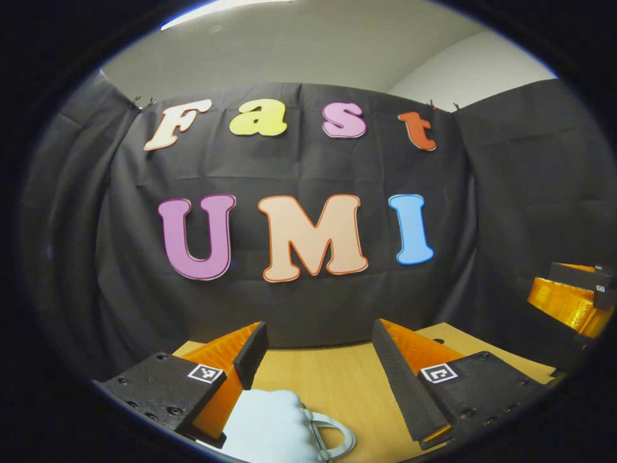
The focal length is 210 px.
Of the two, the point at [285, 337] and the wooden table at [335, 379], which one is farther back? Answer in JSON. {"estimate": "point at [285, 337]"}
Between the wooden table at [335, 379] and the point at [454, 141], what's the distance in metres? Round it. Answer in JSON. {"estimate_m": 1.21}
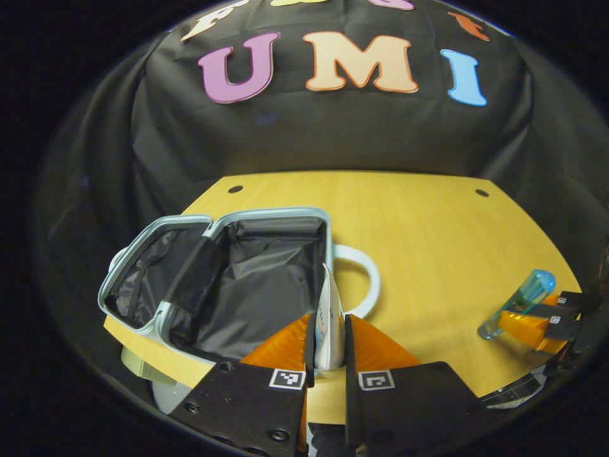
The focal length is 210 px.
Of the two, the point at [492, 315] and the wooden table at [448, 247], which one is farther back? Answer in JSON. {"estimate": "wooden table at [448, 247]"}
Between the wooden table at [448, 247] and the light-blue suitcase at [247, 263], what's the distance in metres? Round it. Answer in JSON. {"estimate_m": 0.41}
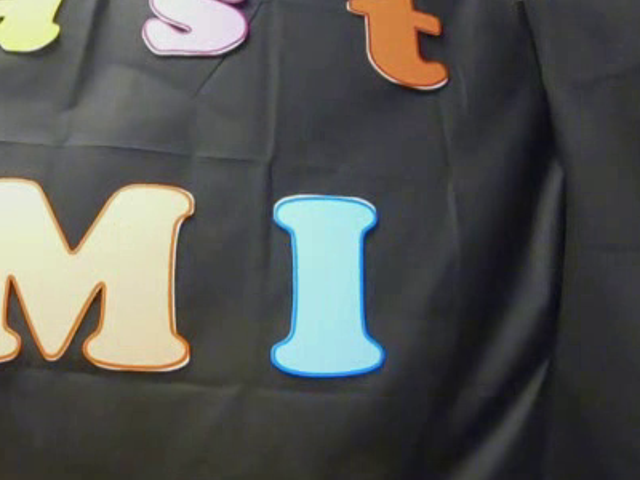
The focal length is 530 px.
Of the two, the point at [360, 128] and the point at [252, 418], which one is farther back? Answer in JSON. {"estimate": "point at [360, 128]"}
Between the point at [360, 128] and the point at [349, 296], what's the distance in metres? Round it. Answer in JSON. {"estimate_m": 0.35}
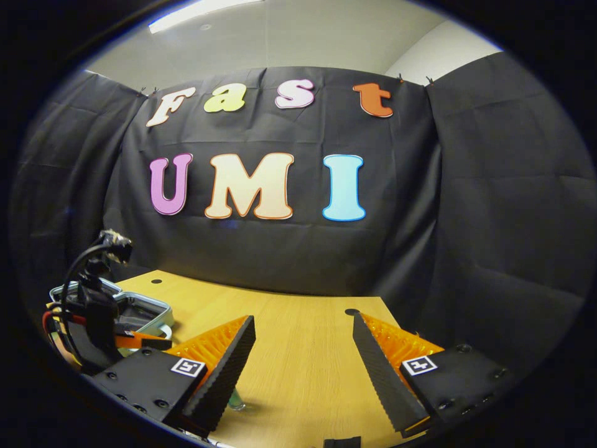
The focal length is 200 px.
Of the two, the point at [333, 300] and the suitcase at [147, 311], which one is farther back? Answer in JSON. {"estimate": "point at [333, 300]"}
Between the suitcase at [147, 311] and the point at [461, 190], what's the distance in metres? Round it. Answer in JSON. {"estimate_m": 1.32}
